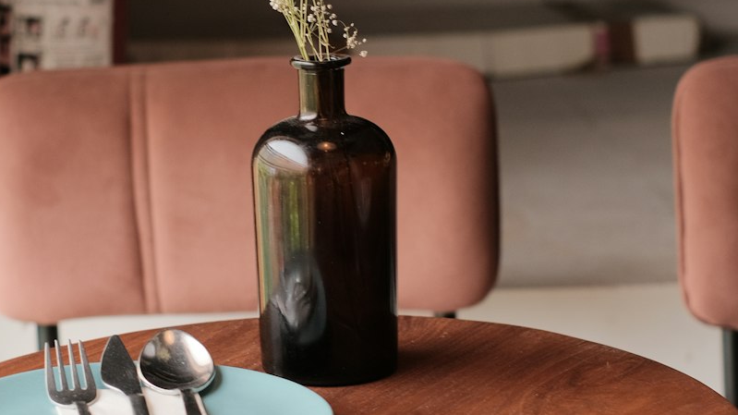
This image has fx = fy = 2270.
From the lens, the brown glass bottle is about 147 cm away.
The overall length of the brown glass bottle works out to 21 cm.
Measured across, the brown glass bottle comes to 9 cm.
